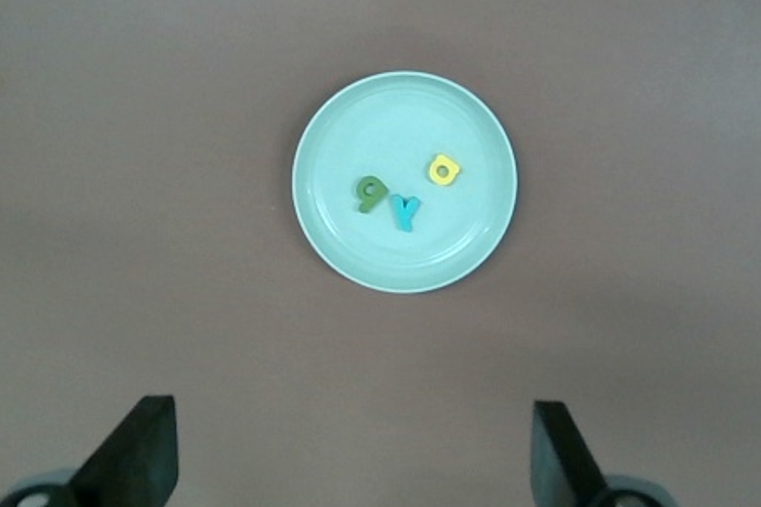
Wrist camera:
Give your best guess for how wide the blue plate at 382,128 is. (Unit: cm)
roughly 19.9 cm
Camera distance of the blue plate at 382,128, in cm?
Looks like 58.5 cm.
